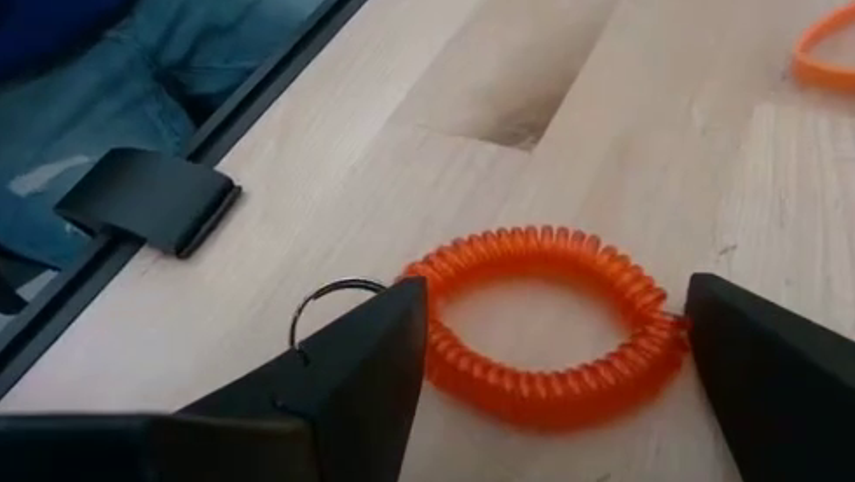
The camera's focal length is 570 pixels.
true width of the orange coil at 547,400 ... 4.3 cm
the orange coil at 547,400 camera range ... 9.2 cm
